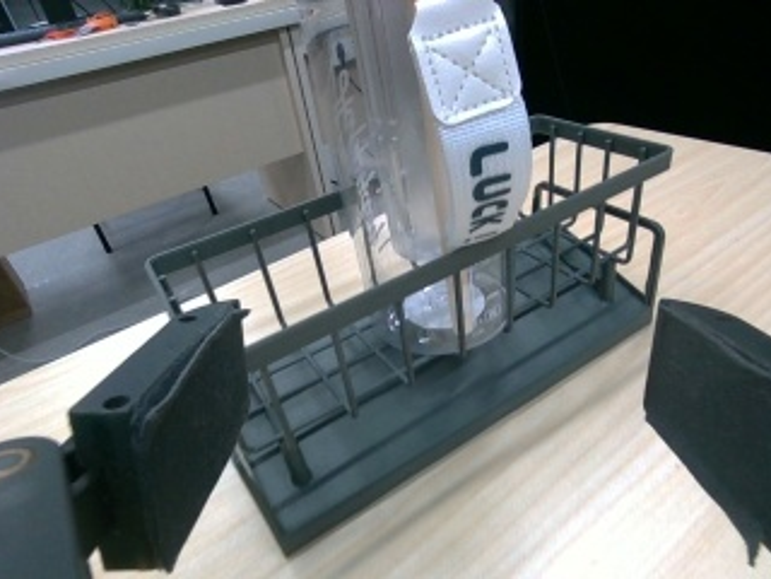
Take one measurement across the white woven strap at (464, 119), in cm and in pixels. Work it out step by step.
Real size ≈ 2.7 cm
Endpoints: (426, 126), (524, 110)
Size in the image = √((524 − 426)² + (126 − 110)²) = 99 px
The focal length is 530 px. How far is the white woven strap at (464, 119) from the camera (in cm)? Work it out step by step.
Distance = focal length × real size / size in the image = 530 × 2.7 / 99 = 14.5 cm
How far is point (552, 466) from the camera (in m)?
0.24
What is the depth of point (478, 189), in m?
0.16
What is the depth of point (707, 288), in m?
0.33
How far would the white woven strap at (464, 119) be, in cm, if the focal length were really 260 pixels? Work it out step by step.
Distance = focal length × real size / size in the image = 260 × 2.7 / 99 = 7.1 cm
